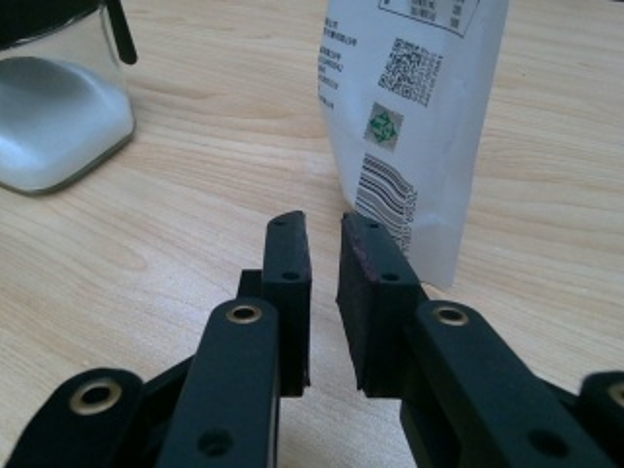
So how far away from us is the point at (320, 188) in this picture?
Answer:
The point at (320, 188) sits about 7.8 inches away.
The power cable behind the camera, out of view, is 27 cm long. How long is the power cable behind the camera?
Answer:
27 cm
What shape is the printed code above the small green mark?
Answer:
The printed code is roughly square.
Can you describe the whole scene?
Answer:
A black two-fingered gripper extends over a light wood-grain surface. Ahead of it stands a pale packet with printed text and codes, and at the upper left is a clear container with a dark top and something white inside.
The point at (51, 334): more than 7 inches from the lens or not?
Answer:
No
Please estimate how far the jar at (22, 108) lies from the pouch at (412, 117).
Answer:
Around 5.8 inches.
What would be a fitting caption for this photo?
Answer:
A black gripper reaches toward a printed packet standing on a wooden table.
